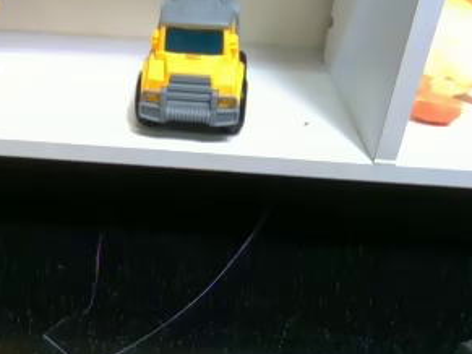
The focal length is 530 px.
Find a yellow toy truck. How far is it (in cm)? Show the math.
Location: (192, 59)
Edge pixels: (150, 50), (245, 61)
Size in pixels = sqrt((245 - 150)^2 + (61 - 50)^2) = 96 px
Real size ≈ 5.4 cm
Distance = focal length * real size / size in pixels = 530 * 5.4 / 96 = 29.8 cm
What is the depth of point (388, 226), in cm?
40.5
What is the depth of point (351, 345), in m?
0.304
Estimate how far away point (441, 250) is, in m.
0.382
